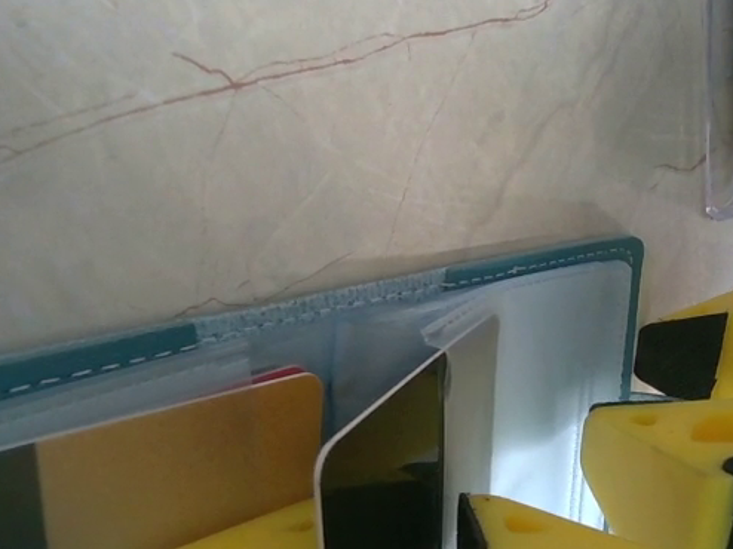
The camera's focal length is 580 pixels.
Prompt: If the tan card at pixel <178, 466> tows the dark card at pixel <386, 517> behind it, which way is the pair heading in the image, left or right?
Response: left

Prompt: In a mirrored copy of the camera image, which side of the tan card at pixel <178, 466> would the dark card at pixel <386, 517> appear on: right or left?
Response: left

